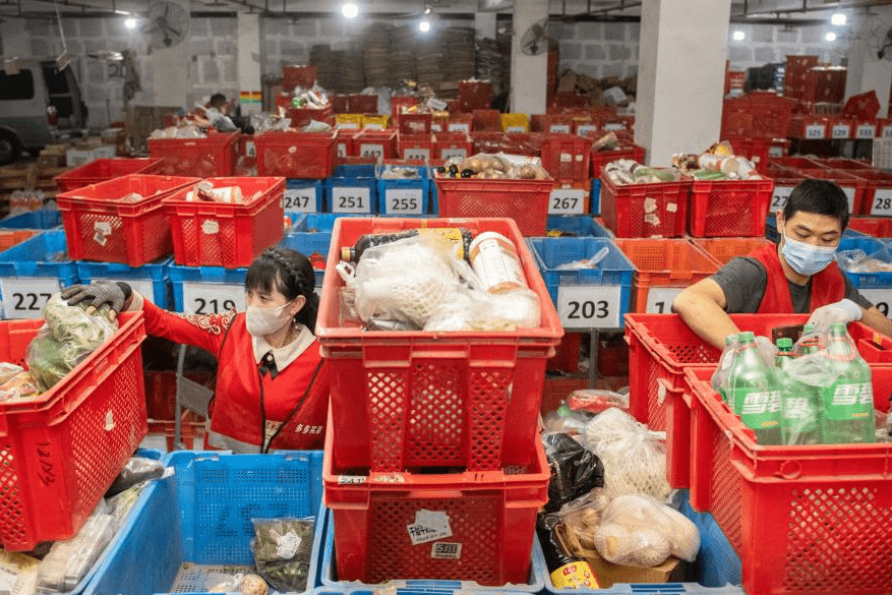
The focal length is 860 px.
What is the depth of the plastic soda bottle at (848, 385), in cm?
215.6
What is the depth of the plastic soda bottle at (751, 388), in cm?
220.7
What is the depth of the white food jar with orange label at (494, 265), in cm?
224.8
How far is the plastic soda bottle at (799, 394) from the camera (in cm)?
216.2
